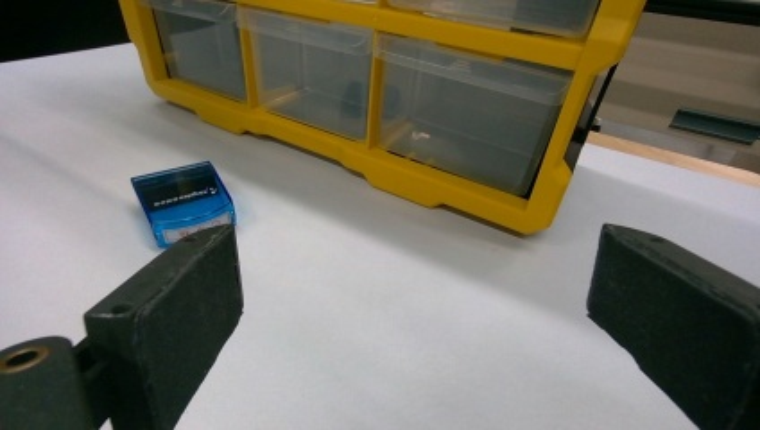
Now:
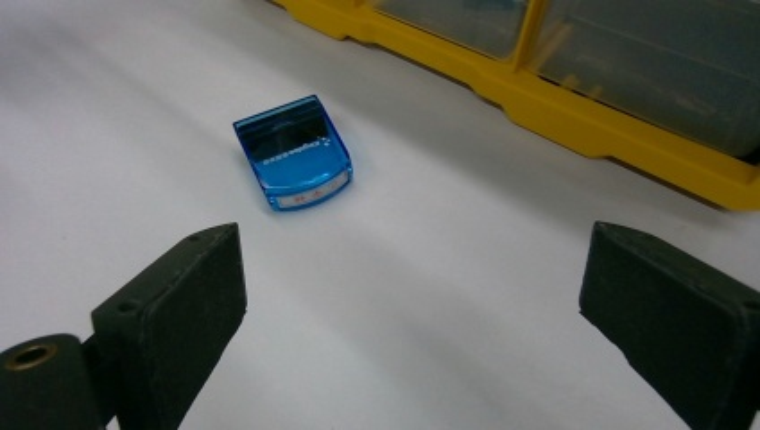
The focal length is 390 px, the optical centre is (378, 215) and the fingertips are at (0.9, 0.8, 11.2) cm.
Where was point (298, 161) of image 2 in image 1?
[186, 204]
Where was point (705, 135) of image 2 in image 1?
[499, 183]
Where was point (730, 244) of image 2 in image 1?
[529, 259]
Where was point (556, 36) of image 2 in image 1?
[401, 129]
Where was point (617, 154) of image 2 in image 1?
[447, 202]
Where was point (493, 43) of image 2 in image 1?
[356, 131]
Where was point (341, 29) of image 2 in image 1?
[240, 125]
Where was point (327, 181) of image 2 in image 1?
[211, 219]
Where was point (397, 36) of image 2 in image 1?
[283, 128]
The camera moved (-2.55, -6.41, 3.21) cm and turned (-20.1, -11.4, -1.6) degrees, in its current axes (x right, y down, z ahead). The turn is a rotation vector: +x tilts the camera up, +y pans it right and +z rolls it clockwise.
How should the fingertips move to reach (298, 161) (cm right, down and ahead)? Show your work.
In image 1: (186, 204)
Lens distortion: small
Without the rotation = (186, 204) rotated by (20.1, 11.4, 1.6) degrees = (267, 61)
Shift in y = 61 - 161 = -100 px
Pixels from centre = 61 - 215 = -154 px
Depth = (focal length × move down - pixels from centre × move ahead) / shift = (390 × (-6.41) - (-154) × 3.21) / (-100) = (-2499.9 - (-494.34)) / (-100) = -2005.56 / (-100) = 20.1 cm
Right of the camera = (x - centre x) × depth / focal length = (298 - 378) × 20.1 / 390 = -4.1 cm
Down from the camera = (y - centre y) × depth / focal length = (161 - 215) × 20.1 / 390 = -2.8 cm
From the fingertips = (right, down, depth) - fingertips = (-4.1, -2.8, 20.1) - (0.9, 0.8, 11.2) = (-5.0, -3.6, 8.9) cm
Between the fingers? no
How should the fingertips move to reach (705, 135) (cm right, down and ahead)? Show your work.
In image 1: (499, 183)
Lens distortion: small
Without the rotation = (499, 183) rotated by (20.1, 11.4, 1.6) degrees = (613, 29)
Shift in y = 29 - 135 = -106 px
Pixels from centre = 29 - 215 = -186 px
Depth = (focal length × move down - pixels from centre × move ahead) / shift = (390 × (-6.41) - (-186) × 3.21) / (-106) = (-2499.9 - (-597.06)) / (-106) = -1902.84 / (-106) = 18.0 cm
Right of the camera ≈ 15.3 cm
Down from the camera ≈ -3.7 cm
From the fingertips = (right, down, depth) - fingertips = (15.3, -3.7, 18.0) - (0.9, 0.8, 11.2) = (14.4, -4.5, 6.8) cm
Between the fingers? no
